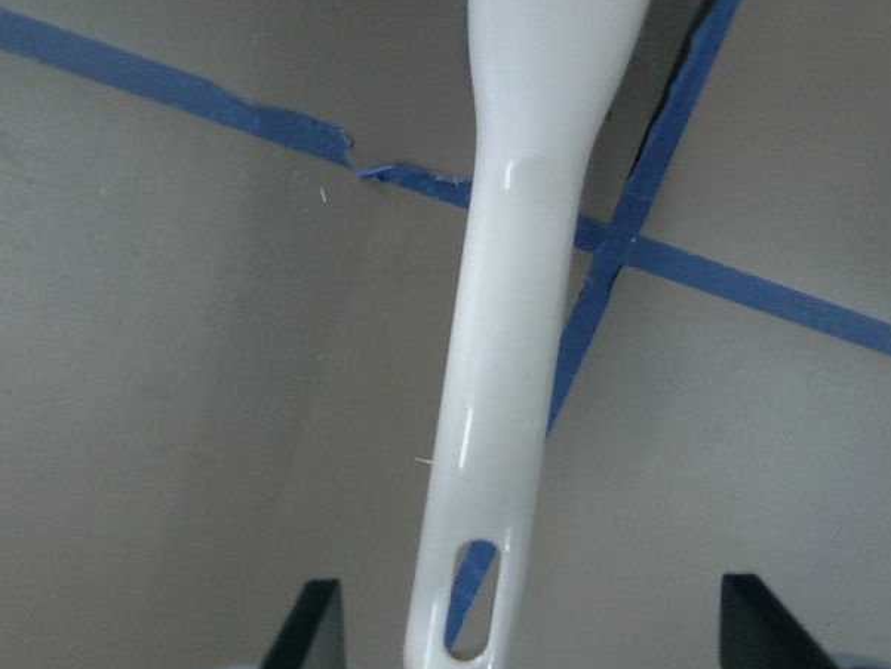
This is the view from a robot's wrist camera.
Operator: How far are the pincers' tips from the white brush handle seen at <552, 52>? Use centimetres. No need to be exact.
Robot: 12
